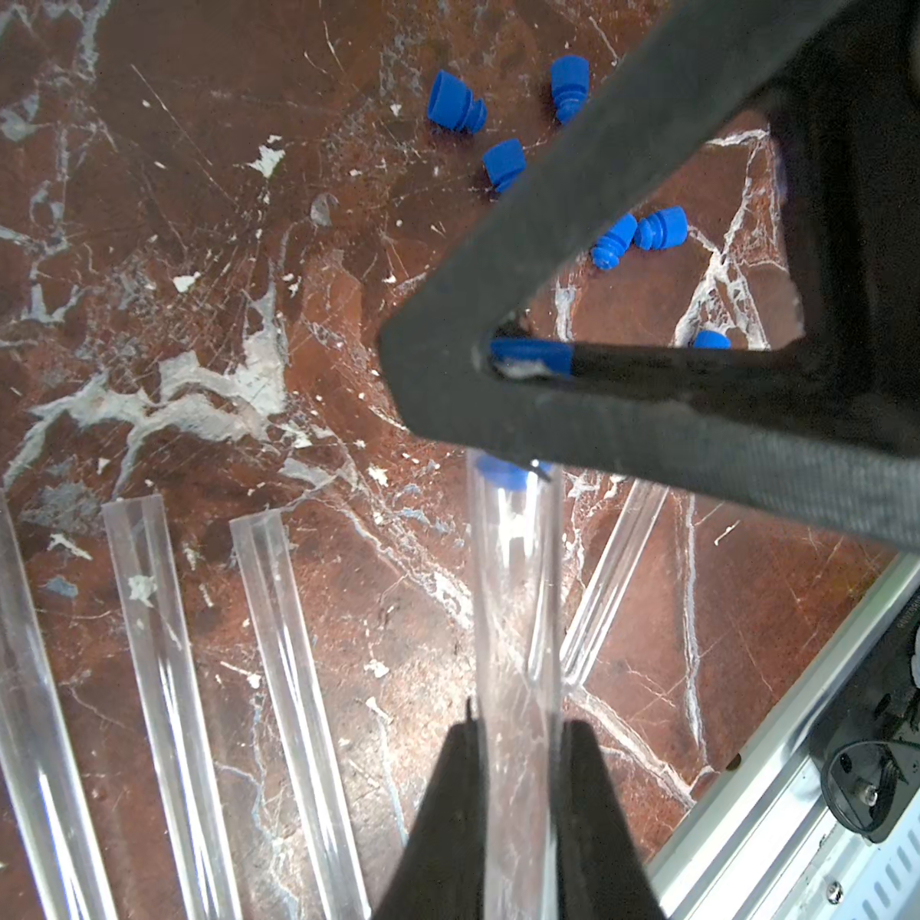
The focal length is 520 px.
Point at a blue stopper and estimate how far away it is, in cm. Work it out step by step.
Position in the image: (457, 110)
Edge pixels: (430, 93), (486, 116)
Apparent size = sqrt((486 - 430)^2 + (116 - 93)^2) = 61 px
Real size ≈ 2.2 cm
Depth = focal length * real size / apparent size = 520 * 2.2 / 61 = 18.8 cm
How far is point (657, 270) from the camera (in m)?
0.240
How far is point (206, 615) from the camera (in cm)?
17.3
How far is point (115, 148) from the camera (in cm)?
16.6
